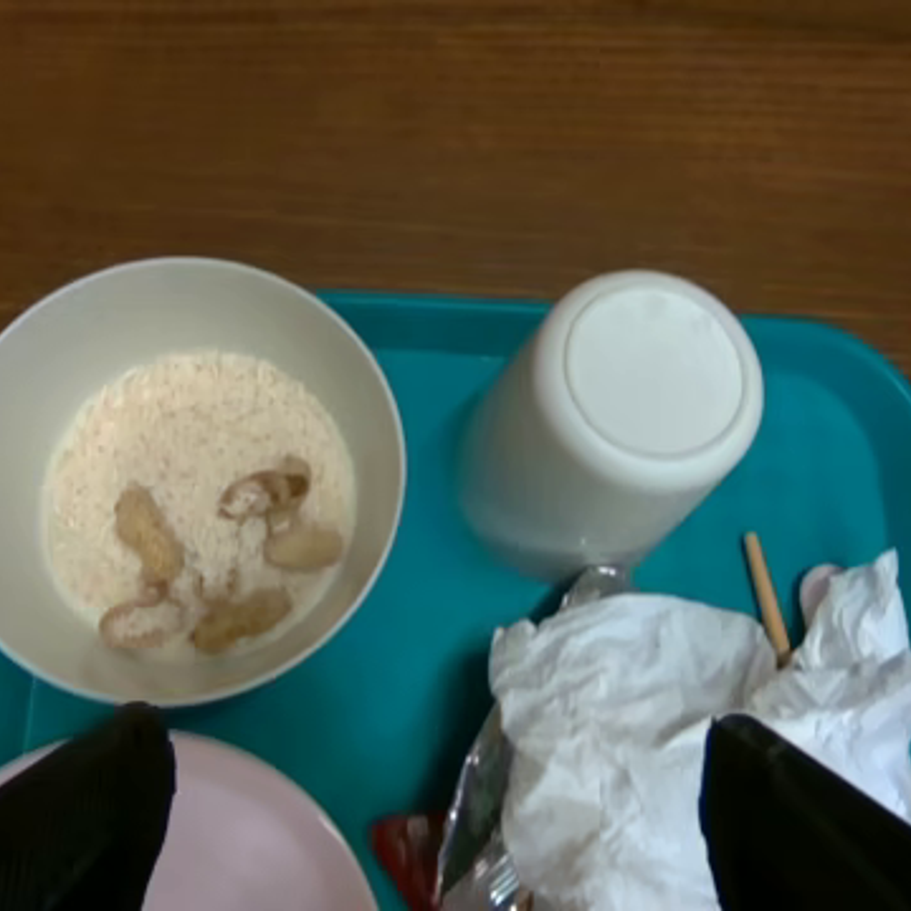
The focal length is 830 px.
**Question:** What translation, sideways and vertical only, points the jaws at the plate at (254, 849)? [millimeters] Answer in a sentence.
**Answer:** The offset is 48 millimeters to the left and 113 millimeters down.

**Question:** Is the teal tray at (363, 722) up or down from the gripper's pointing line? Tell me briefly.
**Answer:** The gripper should go down.

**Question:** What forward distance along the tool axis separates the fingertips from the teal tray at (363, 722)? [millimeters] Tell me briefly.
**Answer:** 114 millimeters along the approach axis.

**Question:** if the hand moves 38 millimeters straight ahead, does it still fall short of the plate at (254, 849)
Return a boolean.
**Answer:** True

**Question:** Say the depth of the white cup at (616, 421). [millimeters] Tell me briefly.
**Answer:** The depth is 190 millimeters.

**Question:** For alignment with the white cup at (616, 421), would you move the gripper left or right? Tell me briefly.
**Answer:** Pretty sure it's right.

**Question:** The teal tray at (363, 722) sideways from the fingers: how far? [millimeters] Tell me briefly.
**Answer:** Maybe 22 millimeters to the left.

